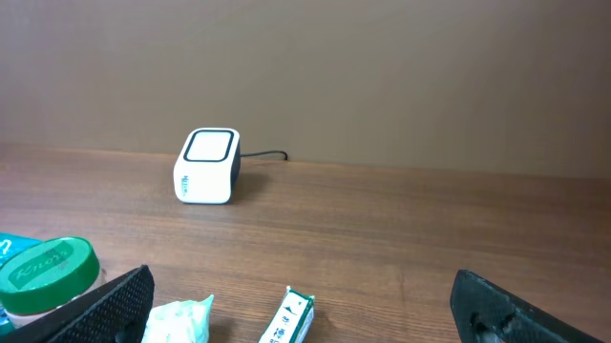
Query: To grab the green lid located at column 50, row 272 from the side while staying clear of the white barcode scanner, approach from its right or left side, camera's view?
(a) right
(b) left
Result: b
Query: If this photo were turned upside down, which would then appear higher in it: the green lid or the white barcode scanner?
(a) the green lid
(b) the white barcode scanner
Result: a
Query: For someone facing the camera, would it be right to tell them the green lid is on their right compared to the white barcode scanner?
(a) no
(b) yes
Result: b
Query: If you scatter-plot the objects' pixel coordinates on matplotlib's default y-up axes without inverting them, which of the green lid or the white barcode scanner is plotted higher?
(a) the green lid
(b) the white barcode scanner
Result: a
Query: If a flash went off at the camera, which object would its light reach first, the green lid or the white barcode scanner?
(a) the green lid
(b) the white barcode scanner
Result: a
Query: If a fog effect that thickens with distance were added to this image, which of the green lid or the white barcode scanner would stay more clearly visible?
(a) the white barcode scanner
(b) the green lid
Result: b
